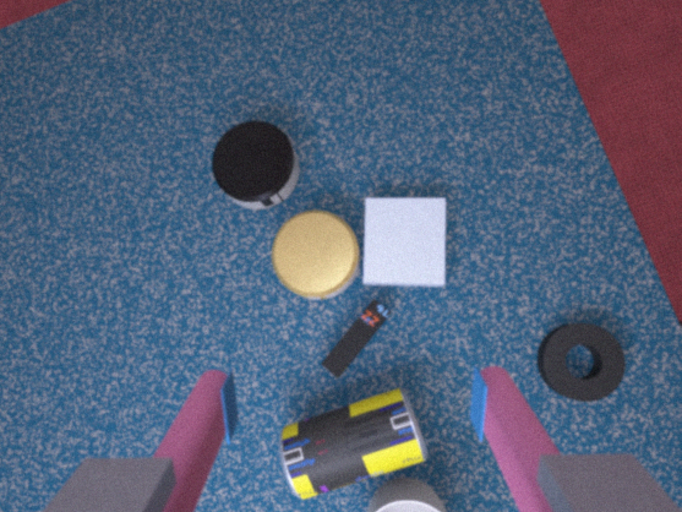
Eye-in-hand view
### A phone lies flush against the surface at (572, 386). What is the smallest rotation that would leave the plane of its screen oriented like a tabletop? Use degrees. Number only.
1

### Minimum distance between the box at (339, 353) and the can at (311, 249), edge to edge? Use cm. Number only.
2.9

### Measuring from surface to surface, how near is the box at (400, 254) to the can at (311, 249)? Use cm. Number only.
0.5

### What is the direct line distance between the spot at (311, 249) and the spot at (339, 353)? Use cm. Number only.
10.3

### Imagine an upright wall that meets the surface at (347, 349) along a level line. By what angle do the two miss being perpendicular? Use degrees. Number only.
0

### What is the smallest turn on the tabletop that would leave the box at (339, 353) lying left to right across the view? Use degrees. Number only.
51

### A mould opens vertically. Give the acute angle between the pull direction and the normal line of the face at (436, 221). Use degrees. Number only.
0

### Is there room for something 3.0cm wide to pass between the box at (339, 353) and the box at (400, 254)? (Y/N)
N

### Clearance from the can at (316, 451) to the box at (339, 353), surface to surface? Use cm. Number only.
2.7

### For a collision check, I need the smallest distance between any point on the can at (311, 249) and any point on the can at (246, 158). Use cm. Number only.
2.9

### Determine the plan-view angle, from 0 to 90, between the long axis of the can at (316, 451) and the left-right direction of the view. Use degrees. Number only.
19

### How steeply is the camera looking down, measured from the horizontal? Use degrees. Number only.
78

